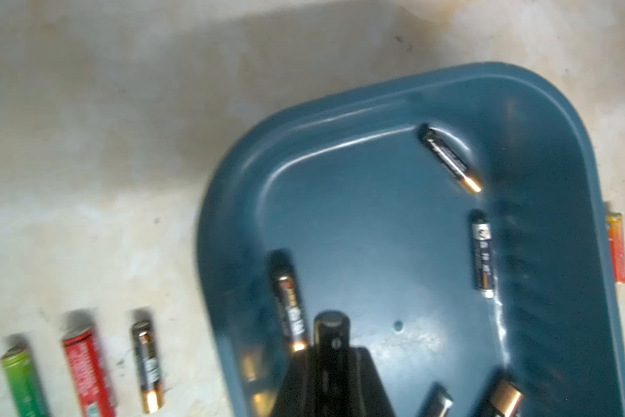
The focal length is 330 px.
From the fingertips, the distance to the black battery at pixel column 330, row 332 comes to 1.8 cm.
